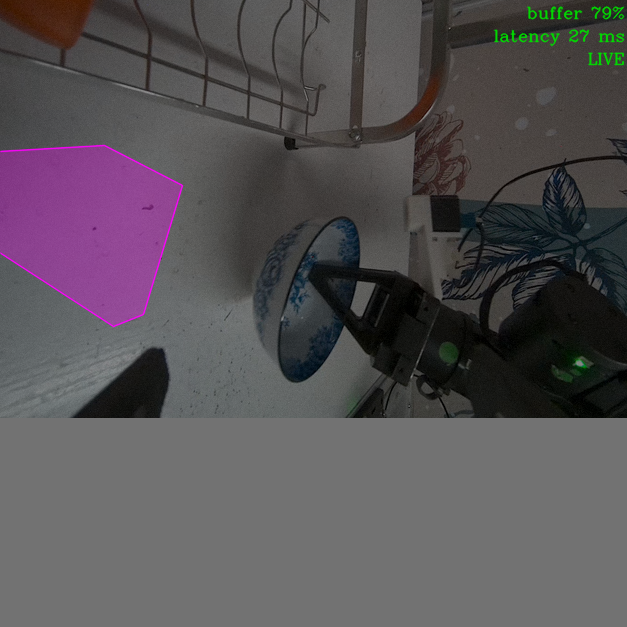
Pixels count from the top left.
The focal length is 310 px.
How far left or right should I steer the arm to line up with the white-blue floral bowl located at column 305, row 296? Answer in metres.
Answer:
Left 0.007 meters.
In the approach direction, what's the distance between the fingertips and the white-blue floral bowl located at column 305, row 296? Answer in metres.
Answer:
0.153 meters.
